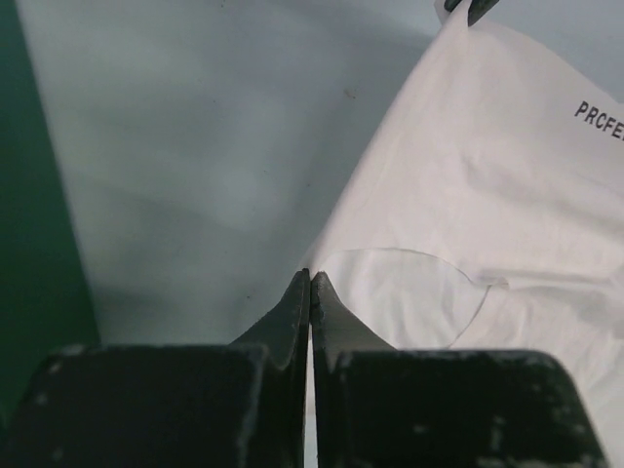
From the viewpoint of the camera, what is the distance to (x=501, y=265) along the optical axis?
7.89 inches

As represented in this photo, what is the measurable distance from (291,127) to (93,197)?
0.313 ft

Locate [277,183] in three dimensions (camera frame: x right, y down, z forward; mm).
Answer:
(-18, -25, 182)

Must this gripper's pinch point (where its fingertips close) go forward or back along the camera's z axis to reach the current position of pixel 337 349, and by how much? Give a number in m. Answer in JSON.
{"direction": "back", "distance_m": 0.072}

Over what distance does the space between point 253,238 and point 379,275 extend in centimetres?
6.5

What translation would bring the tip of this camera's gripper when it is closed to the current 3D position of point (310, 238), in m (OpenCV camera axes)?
(0.000, -0.017, 0.036)

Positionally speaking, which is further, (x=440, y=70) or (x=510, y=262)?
(x=510, y=262)

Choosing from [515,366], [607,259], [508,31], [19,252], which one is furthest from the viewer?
[607,259]

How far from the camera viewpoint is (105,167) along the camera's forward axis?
0.170 metres

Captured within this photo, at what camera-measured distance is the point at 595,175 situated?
20.2 cm

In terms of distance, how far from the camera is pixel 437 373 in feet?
0.110

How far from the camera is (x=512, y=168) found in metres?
0.195

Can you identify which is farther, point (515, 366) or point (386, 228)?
point (386, 228)

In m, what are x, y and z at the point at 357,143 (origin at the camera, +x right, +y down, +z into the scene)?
(0.020, -0.046, 0.186)

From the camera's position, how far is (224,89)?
176mm

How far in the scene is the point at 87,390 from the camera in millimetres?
33

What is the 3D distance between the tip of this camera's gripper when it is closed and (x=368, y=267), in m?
0.050

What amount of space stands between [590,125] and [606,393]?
0.151 m

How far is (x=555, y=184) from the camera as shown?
0.652 ft

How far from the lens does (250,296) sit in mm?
183

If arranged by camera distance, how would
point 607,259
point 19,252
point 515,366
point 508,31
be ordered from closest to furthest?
point 515,366, point 19,252, point 508,31, point 607,259

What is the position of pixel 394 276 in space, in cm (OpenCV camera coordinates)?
(4.0, 2.0, 19.3)

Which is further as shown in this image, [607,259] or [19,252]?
[607,259]

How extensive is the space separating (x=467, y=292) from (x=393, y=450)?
0.185 metres

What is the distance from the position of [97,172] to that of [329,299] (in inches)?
4.98

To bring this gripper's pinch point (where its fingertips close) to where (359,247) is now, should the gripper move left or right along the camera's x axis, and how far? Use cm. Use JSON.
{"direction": "right", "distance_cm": 2.4}

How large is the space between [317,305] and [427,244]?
0.344 ft
